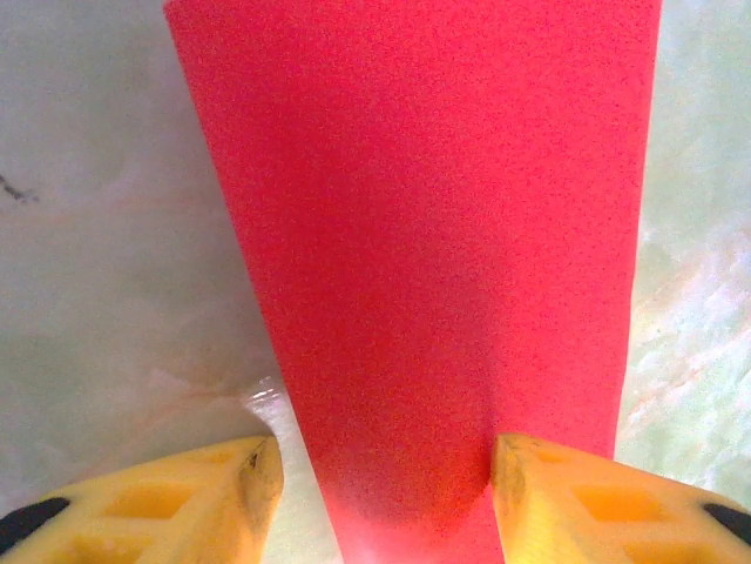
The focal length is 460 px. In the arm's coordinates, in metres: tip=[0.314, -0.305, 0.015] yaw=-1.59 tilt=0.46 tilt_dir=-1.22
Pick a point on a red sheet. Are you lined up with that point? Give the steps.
Red sheet: pixel (428, 161)
Going straight down, the gripper lands at: (380, 426)
Error right in the picture ~ 0.008 m
Error up in the picture ~ 0.052 m
Picture right, in the arm's axes = (cos(yaw), sin(yaw)) = (cos(-1.59), sin(-1.59)) = (-0.019, -1.000)
Picture up, in the arm's axes = (-sin(yaw), cos(yaw)) = (1.000, -0.019)
Move = error right * picture right + error up * picture up = 0.008 * (-0.019, -1.000) + 0.052 * (1.000, -0.019) = (0.052, -0.009) m
Goal = tip + move = (0.314, -0.305) + (0.052, -0.009) = (0.366, -0.314) m
Distance to move = sqrt(0.052**2 + (-0.009)**2) = 0.053 m
Lined up (within 0.02 m)? 0.053 >= 0.02, so no
